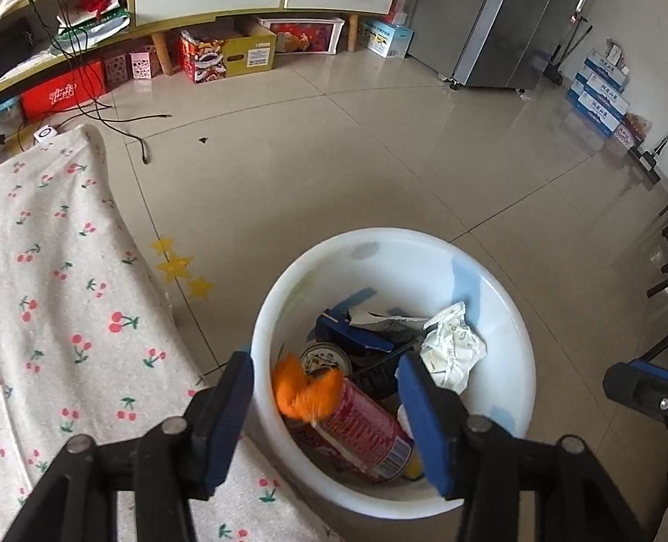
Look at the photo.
I'd like to know which is nearer the camera: pixel (368, 454) or pixel (131, 161). pixel (368, 454)
How far is pixel (84, 153) from where the picture was taken? Round it. ~21 cm
distance camera pixel (77, 489)
Round it. ~4 cm
Please identify which of pixel (263, 90) and pixel (369, 284) is nearest the camera. pixel (369, 284)
